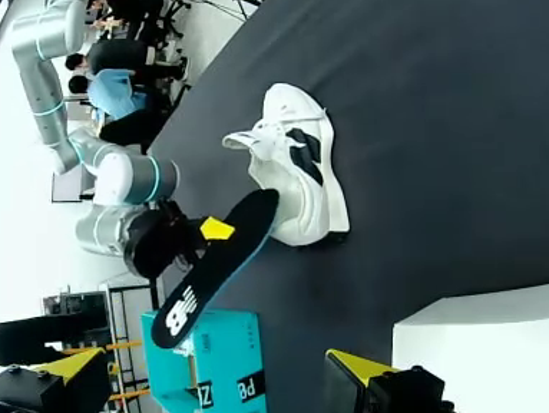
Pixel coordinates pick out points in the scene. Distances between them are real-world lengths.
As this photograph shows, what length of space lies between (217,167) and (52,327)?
202.5cm

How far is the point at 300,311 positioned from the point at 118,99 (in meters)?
2.58

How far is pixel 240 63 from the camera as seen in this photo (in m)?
0.68

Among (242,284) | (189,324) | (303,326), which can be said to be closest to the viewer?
(189,324)

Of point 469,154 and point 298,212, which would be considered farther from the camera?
point 298,212

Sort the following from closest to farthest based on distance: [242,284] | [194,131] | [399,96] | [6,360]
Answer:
[399,96], [242,284], [194,131], [6,360]

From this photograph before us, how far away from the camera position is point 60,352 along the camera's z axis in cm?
157.8

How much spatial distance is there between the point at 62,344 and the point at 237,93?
8.548 ft

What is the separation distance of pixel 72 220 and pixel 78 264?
20.26 inches

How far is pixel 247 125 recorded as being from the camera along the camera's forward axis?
2.164 ft

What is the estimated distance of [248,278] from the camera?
64.5cm

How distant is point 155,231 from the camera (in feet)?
1.35

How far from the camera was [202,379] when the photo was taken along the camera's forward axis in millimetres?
496

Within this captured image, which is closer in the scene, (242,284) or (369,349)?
(369,349)

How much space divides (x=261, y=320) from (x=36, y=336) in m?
2.02

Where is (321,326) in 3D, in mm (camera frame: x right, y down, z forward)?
(86, 198, 480)

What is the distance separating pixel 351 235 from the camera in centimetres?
44.8

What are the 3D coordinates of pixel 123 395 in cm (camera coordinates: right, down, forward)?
(-131.6, 171.7, 211.4)

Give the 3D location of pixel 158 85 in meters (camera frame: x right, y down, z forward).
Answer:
(-1.252, -1.420, 3.082)

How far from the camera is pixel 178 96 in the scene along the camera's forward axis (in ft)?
9.66

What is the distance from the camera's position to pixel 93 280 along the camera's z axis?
2816mm

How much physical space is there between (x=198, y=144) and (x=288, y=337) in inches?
23.09

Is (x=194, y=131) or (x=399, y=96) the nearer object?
(x=399, y=96)
